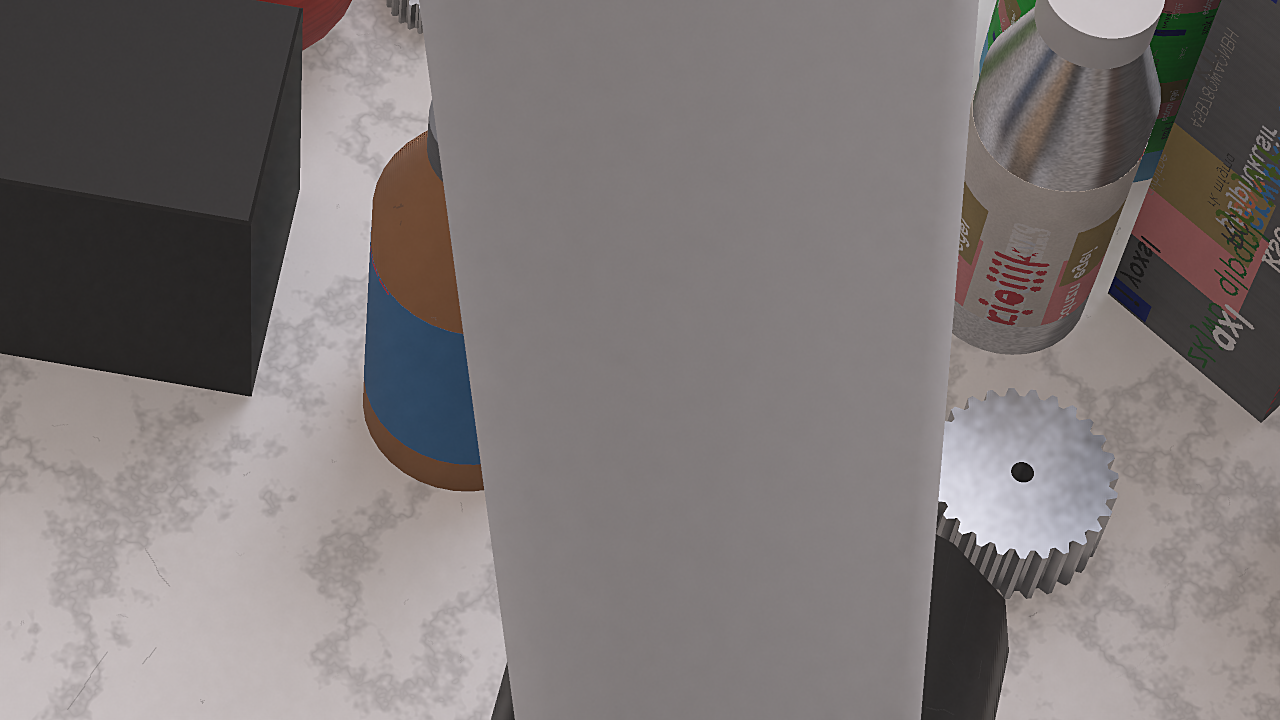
depth gap the spot at column 505, row 691 vs the spot at column 615, row 159: 28.8 cm
depth to the bottle seen at column 1051, row 166: 91.3 cm
the gear seen at column 1024, row 490 depth: 94.4 cm
the spot at column 33, row 181 z distance from camera: 89.0 cm
